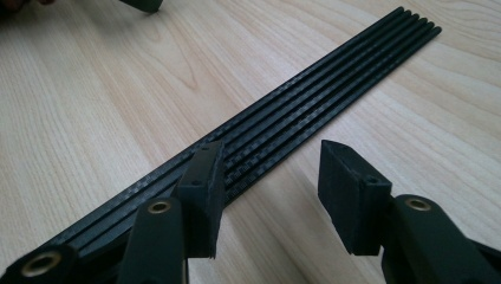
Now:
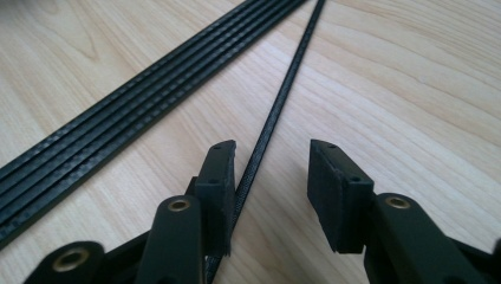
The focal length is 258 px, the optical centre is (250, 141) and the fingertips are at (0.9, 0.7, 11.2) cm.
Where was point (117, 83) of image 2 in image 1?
[217, 117]
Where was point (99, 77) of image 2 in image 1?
[200, 108]
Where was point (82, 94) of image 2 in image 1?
[183, 124]
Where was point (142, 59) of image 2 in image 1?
[242, 93]
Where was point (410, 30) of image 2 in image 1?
out of view
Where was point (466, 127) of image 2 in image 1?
out of view
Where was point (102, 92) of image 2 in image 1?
[202, 124]
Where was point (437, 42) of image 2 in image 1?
out of view
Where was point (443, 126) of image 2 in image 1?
out of view
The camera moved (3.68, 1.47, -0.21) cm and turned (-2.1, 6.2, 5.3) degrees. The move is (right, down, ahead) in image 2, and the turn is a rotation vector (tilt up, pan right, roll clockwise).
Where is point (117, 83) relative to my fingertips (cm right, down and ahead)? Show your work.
Match in image 1: (217, 117)
Lens distortion: small
Without the rotation = (217, 117) rotated by (2.1, -6.2, -5.3) degrees = (185, 111)
Parallax in x = 185 − 117 = 68 px
Pixels from centre = 185 − 250 = -65 px
Depth = (focal length × move right − pixels from centre × move ahead) / parallax = (258 × 3.68 − (-65) × (-0.21)) / 68 = (949.44 − 13.65) / 68 = 935.79 / 68 = 13.8 cm
Right of the camera = (x − centre x) × depth / focal length = (117 − 250) × 13.8 / 258 = -7.1 cm
Down from the camera = (y − centre y) × depth / focal length = (83 − 141) × 13.8 / 258 = -3.1 cm
From the fingertips = (right, down, depth) − fingertips = (-7.1, -3.1, 13.8) − (0.9, 0.7, 11.2) = (-8.0, -3.8, 2.6) cm
Between the fingers? no
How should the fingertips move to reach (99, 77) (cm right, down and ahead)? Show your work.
Match in image 1: (200, 108)
Lens distortion: small
Without the rotation = (200, 108) rotated by (2.1, -6.2, -5.3) degrees = (167, 104)
Parallax in x = 167 − 99 = 68 px
Pixels from centre = 167 − 250 = -83 px
Depth = (focal length × move right − pixels from centre × move ahead) / parallax = (258 × 3.68 − (-83) × (-0.21)) / 68 = (949.44 − 17.43) / 68 = 932.01 / 68 = 13.7 cm
Right of the camera = (x − centre x) × depth / focal length = (99 − 250) × 13.7 / 258 = -8.0 cm
Down from the camera = (y − centre y) × depth / focal length = (77 − 141) × 13.7 / 258 = -3.4 cm
From the fingertips = (right, down, depth) − fingertips = (-8.0, -3.4, 13.7) − (0.9, 0.7, 11.2) = (-8.9, -4.1, 2.5) cm
Between the fingers? no
